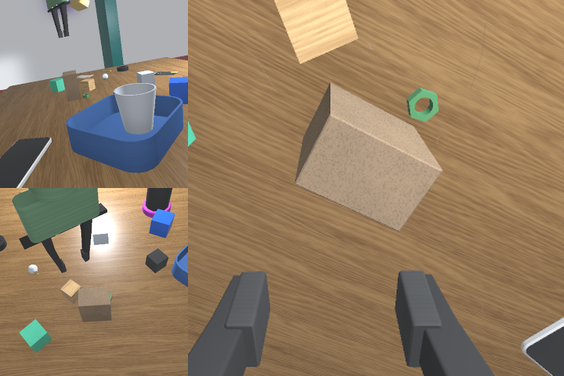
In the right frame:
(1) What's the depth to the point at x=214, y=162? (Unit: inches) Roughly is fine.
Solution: Maybe 11 inches.
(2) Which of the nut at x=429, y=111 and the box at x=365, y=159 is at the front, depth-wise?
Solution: The box is closer.
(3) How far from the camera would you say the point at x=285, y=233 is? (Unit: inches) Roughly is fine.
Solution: It's 13 inches away.
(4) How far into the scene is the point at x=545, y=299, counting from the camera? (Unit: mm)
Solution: About 382 millimeters.
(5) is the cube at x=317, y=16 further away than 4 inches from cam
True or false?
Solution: True
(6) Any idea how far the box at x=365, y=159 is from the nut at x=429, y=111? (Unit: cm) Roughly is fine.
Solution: The distance is about 9 centimeters.
